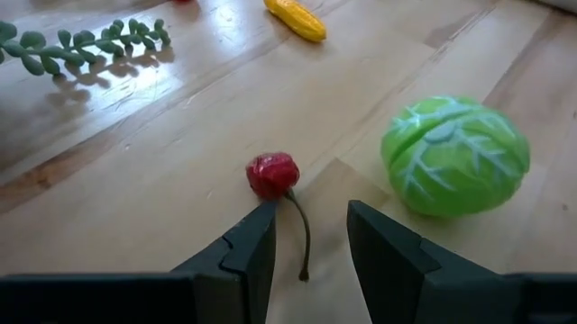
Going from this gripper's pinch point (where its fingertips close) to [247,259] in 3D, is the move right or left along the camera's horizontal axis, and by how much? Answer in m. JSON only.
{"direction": "left", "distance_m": 0.019}

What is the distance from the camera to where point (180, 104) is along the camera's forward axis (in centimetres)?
16.1

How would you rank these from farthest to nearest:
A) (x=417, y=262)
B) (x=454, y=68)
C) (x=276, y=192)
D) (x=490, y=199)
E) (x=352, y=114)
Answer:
(x=454, y=68), (x=352, y=114), (x=276, y=192), (x=490, y=199), (x=417, y=262)

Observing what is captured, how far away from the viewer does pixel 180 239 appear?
0.118m

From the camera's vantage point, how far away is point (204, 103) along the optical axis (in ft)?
0.536

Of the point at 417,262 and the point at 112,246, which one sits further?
the point at 112,246

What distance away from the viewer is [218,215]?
0.125 m

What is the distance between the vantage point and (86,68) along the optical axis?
6.73 inches

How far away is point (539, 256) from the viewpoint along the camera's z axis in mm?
120

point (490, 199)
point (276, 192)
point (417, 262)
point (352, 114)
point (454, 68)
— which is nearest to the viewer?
point (417, 262)

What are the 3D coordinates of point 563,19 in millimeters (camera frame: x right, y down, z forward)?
(227, -122, 242)

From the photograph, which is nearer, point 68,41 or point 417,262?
point 417,262

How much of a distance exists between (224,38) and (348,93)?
0.309 feet

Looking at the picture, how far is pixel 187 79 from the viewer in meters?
0.171

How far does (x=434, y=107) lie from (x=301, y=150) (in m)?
0.063

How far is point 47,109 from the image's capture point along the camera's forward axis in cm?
15.1

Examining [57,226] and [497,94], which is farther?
[497,94]

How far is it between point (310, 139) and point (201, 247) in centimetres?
7.4

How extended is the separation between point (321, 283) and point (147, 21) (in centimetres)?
20.9

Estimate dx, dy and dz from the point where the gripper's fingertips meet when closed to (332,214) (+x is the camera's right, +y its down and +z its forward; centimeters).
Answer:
(0.8, 0.3, 1.8)

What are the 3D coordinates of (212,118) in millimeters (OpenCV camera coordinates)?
(-42, -25, 157)

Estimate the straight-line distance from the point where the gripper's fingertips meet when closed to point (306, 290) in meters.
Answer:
0.028

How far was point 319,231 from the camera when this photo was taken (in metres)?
0.123

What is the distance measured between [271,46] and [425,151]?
5.26 inches

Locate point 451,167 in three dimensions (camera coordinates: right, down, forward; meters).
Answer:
(0.053, 0.001, 0.097)

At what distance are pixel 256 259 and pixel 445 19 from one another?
0.827 ft

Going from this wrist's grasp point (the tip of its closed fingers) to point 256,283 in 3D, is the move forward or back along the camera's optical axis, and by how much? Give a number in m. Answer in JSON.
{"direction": "back", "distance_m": 0.042}
